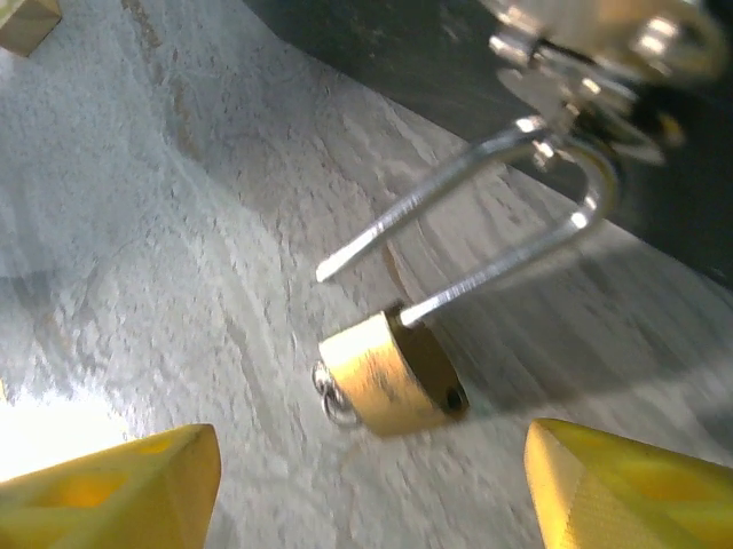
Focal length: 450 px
1. Would the brass padlock need a longer hook than the tan block near column 29, row 22 to pull it in to the camera? Answer in JSON.
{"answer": "no"}
2. Sliding the tan block near column 29, row 22 straight sideways out of the frame, which way is the longer trip, left or right? Answer in JSON.
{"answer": "right"}
3. Would pushing the tan block near column 29, row 22 to the right, as seen from the camera, move it toward the brass padlock? Answer in JSON.
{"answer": "yes"}
4. In a depth map coloured red for near and blue for far, would the tan block near column 29, row 22 be bluer than the brass padlock? Answer in JSON.
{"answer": "yes"}
5. If this image were a map with north pointing down, which of the tan block near column 29, row 22 or the brass padlock would lie further north? Answer in JSON.
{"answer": "the brass padlock"}
